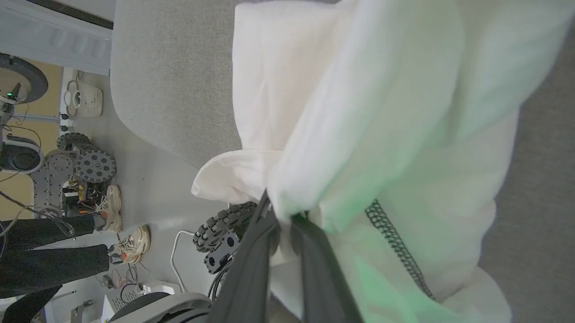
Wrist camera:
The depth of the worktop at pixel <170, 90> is 11.8 inches.
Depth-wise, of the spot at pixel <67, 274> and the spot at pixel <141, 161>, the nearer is the spot at pixel <67, 274>.
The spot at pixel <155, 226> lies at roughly 42.1 inches from the camera.
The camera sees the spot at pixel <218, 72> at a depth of 9.2 inches.
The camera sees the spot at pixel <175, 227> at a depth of 38.3 inches.
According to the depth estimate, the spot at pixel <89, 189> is 49.4 inches from the camera.
